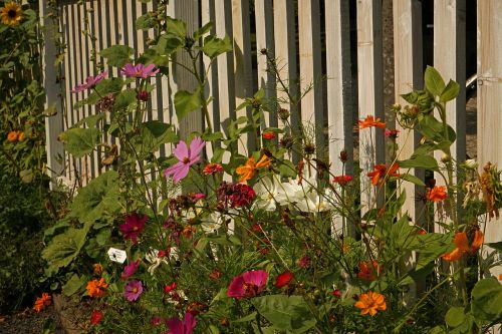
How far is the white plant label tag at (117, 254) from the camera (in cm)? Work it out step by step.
Opposite edges: (107, 252), (126, 257)
Real size ~ 8.1 cm
Size in pixels = sqrt((126 - 107)**2 + (257 - 252)**2) = 20 px
Focal length ~ 870 px
Distance from the camera = focal length * real size / size in pixels = 870 * 8.1 / 20 = 352.4 cm
